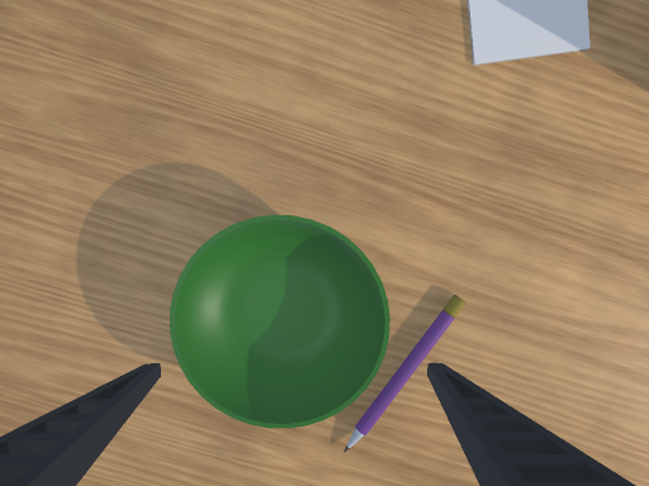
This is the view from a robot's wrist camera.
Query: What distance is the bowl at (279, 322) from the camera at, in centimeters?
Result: I'd estimate 27.7 cm.
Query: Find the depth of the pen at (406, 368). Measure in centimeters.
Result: The depth is 27.7 cm.
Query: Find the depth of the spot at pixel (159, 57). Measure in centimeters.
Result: It's roughly 26.1 cm from the lens.
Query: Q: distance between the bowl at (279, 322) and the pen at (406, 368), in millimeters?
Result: They're about 90 mm apart.
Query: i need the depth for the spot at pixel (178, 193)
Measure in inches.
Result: It's 10.7 in away.
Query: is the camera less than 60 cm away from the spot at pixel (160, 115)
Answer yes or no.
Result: yes
